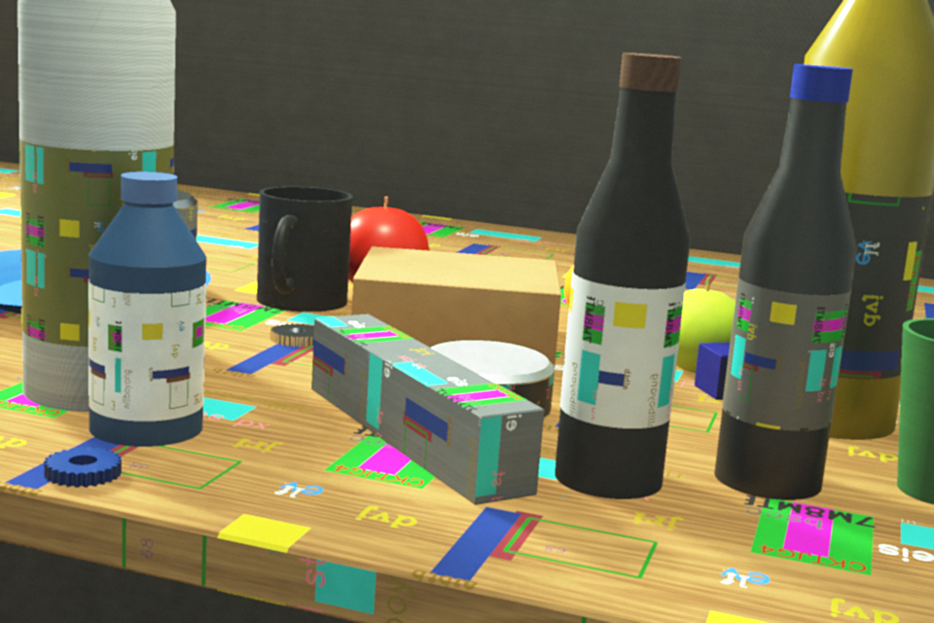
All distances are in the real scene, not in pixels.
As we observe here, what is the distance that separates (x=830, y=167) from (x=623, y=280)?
0.414 feet

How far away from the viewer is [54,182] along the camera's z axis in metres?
0.722

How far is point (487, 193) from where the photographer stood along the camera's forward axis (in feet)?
4.843

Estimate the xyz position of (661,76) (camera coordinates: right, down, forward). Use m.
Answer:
(0.098, -0.118, 0.641)

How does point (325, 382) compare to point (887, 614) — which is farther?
point (325, 382)

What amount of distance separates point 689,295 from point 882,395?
165 millimetres

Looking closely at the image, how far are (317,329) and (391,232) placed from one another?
267 mm

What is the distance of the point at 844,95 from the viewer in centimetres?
66.1

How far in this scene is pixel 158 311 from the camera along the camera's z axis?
2.257ft

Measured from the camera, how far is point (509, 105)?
56.96 inches

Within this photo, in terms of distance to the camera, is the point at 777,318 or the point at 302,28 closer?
the point at 777,318

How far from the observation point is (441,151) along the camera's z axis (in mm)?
1484

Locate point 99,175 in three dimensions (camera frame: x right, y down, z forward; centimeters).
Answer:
(-20.8, -7.7, 72.1)

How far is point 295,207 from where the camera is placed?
99.9 cm

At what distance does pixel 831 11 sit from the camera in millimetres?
1319

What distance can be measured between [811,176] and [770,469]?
0.522ft

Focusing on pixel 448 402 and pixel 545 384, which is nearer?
pixel 448 402
